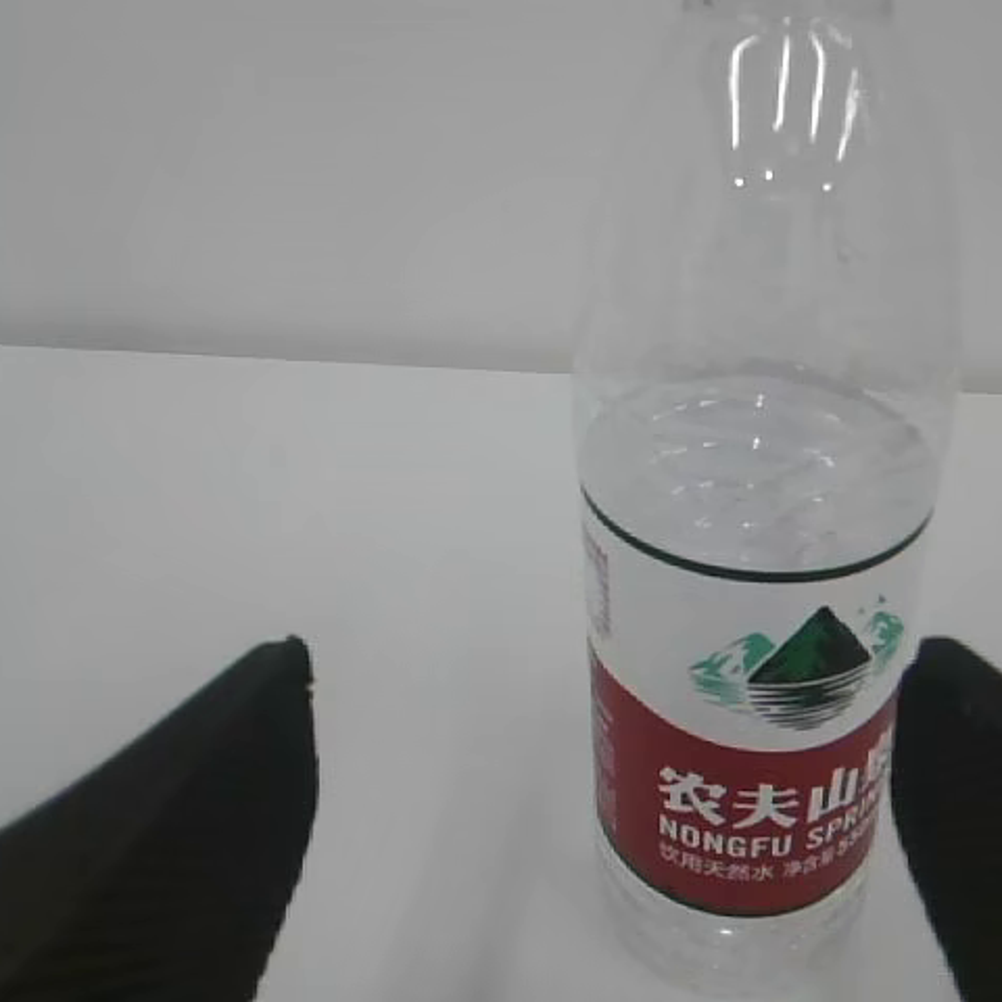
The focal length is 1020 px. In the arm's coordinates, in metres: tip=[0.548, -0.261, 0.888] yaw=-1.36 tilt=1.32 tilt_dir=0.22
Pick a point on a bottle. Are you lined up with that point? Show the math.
Bottle: pixel (777, 614)
Where the gripper would land if lowered straight down: below the image
Offset right in the image ≈ 0.028 m
Offset up in the image ≈ 0.031 m
Image right, in the arm's axes = (cos(yaw), sin(yaw)) = (cos(-1.36), sin(-1.36)) = (0.209, -0.978)
Image up, in the arm's axes = (-sin(yaw), cos(yaw)) = (0.978, 0.209)
Move = offset right × image right + offset up × image up = 0.028 × (0.209, -0.978) + 0.031 × (0.978, 0.209) = (0.036, -0.021) m
New position = tip + move = (0.548, -0.261) + (0.036, -0.021) = (0.584, -0.282) m
Length of the move = √(0.036² + (-0.021)²) = 0.042 m
Lined up (within 0.02 m)? 0.042 ≥ 0.02, so no
